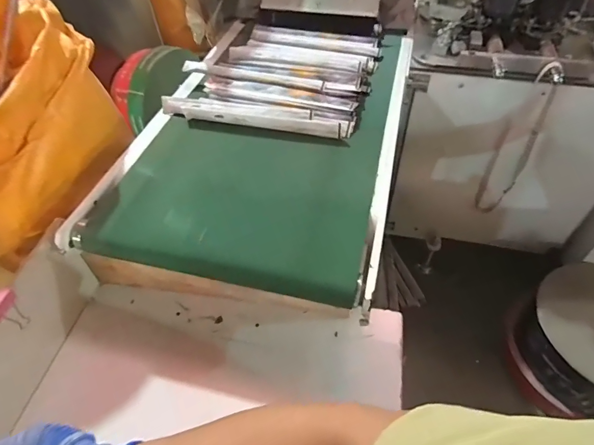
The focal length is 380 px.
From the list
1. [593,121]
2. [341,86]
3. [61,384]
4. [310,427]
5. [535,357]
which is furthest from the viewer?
[535,357]

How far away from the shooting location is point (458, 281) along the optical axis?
1.165 metres

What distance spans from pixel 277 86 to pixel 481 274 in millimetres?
871

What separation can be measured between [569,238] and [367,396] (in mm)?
817

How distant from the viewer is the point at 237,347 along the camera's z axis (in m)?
0.569

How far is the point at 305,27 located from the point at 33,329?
0.780m

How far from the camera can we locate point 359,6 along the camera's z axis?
0.830 meters

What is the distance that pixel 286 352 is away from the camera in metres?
0.563

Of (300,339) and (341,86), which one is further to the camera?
(341,86)

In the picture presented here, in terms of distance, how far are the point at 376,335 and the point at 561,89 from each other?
606 millimetres

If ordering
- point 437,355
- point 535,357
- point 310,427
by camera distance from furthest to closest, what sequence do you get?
point 437,355, point 535,357, point 310,427

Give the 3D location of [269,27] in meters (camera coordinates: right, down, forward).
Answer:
(-0.061, -0.441, 0.866)

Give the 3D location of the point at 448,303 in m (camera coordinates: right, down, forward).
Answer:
(0.445, 0.237, 1.123)

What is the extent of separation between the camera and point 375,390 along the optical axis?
1.693 ft

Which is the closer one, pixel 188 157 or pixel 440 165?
pixel 188 157

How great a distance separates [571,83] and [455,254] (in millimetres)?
584

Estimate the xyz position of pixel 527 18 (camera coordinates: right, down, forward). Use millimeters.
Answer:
(470, -418, 782)

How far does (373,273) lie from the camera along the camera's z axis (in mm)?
465

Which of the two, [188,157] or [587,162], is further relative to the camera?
[587,162]

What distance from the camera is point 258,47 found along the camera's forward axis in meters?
0.818

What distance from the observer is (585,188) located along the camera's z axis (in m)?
0.878

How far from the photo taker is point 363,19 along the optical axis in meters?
0.838

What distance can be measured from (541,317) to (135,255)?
86.4 centimetres
